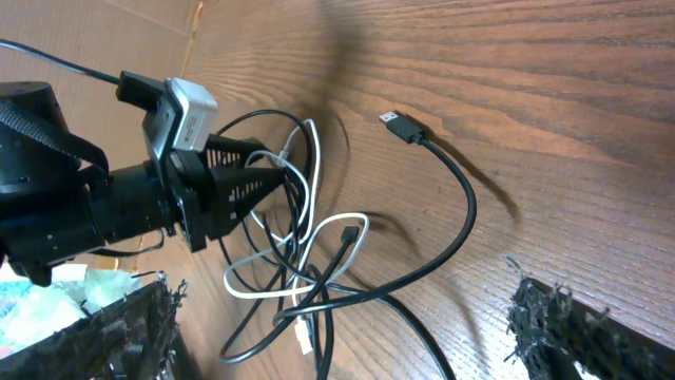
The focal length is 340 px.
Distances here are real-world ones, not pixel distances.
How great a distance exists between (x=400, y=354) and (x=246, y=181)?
7.07 inches

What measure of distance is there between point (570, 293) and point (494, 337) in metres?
0.047

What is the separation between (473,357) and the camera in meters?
0.193

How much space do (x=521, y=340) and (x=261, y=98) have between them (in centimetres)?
43.3

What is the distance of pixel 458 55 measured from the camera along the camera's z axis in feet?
0.769

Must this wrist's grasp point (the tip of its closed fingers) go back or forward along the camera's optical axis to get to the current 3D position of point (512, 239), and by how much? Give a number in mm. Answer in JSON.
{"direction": "forward", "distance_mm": 93}

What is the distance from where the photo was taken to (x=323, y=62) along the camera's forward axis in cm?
36.0

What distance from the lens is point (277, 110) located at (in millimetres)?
419

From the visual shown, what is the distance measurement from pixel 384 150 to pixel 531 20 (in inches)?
4.96

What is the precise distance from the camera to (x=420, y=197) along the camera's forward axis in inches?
9.40

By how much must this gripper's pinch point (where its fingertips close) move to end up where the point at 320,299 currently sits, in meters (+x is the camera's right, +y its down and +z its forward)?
(-0.012, 0.061, 0.200)

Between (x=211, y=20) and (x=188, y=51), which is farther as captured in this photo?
(x=188, y=51)

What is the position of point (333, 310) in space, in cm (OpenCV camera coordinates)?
(0.0, 10.3, 28.7)

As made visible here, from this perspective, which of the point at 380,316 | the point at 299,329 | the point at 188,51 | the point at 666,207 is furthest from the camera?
the point at 188,51

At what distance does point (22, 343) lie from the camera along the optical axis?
0.772m

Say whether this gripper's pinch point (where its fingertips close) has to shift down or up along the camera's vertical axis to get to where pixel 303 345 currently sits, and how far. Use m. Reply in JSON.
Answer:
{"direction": "down", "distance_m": 0.108}

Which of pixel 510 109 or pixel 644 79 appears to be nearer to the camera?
pixel 644 79

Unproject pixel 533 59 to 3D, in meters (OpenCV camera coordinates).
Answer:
(0.114, -0.074, 0.195)

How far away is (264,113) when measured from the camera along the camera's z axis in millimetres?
448

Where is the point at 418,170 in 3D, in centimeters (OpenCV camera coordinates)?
(6.0, -1.2, 24.4)

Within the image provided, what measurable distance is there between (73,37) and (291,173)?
0.657 meters

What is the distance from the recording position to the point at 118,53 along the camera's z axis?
735 millimetres

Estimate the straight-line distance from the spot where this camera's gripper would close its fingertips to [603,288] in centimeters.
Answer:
13.7

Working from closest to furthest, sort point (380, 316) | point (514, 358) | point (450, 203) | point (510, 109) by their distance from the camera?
point (514, 358) < point (510, 109) < point (450, 203) < point (380, 316)

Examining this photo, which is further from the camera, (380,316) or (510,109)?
(380,316)

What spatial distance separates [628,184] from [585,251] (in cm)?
3.6

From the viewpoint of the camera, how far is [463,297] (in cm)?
20.3
